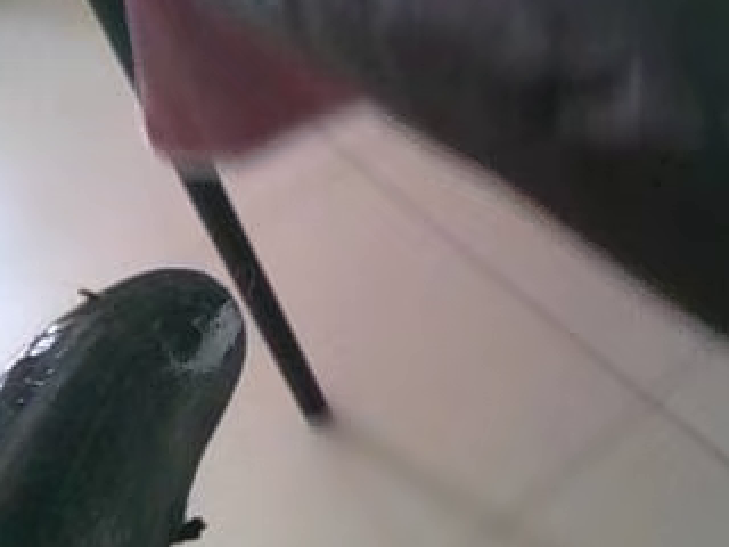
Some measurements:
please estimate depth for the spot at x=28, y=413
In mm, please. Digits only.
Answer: 70
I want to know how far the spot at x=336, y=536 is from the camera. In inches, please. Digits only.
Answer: 37.0
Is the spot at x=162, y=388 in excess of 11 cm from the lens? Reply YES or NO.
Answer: NO
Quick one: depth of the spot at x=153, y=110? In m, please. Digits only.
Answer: 0.564
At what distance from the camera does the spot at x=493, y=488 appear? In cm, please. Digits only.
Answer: 94.4
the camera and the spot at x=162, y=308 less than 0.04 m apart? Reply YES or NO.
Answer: NO
